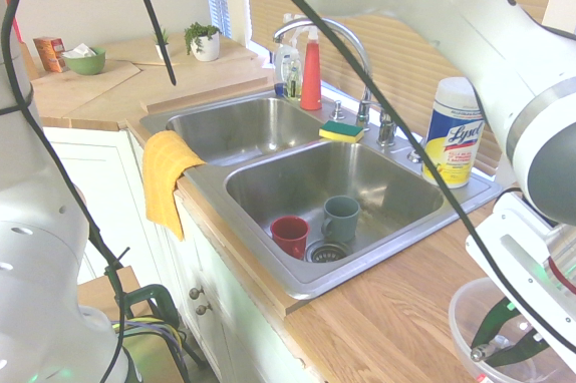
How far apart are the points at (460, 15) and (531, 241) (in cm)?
21.5
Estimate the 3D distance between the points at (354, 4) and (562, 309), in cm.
31.8
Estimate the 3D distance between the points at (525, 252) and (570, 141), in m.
0.177
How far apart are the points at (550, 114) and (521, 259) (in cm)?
18.1
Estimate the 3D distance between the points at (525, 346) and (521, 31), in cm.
29.5
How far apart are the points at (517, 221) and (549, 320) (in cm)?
9.5
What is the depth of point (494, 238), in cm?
40.4
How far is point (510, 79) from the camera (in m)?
0.310
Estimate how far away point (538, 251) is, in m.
0.366
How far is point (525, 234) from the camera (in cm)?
37.4
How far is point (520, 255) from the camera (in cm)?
38.4
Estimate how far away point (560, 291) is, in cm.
35.5
